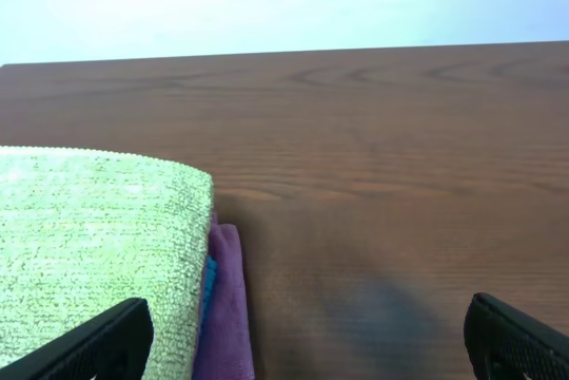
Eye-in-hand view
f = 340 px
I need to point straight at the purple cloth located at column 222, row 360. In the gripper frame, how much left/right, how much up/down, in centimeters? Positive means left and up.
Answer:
4.5, -10.1
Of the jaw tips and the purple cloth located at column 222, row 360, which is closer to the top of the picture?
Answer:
The jaw tips.
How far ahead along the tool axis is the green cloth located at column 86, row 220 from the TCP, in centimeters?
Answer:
6.8
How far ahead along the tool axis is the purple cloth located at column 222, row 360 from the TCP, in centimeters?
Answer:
6.2
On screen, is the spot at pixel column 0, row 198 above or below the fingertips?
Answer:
Above.
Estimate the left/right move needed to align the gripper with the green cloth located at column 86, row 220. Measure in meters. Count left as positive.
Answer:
0.102
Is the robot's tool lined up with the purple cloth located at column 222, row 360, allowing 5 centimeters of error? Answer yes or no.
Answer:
No.
